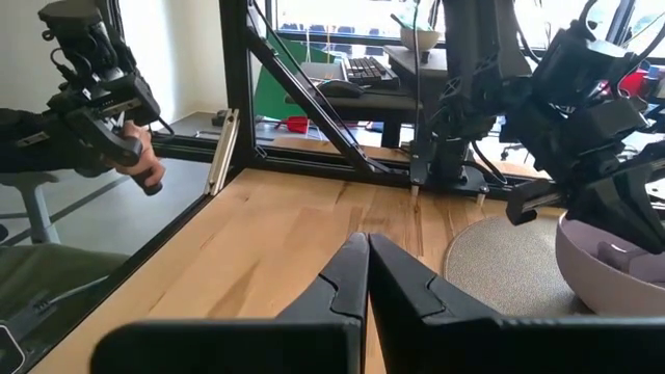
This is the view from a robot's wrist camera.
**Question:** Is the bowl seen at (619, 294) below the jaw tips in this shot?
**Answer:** yes

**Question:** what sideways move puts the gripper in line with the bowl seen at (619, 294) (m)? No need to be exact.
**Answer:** right 0.23 m

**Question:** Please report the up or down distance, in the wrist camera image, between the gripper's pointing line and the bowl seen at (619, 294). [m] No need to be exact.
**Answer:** down 0.13 m

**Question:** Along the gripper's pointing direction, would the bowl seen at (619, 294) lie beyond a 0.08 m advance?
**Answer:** yes

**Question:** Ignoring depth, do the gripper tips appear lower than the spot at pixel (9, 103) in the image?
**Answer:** yes

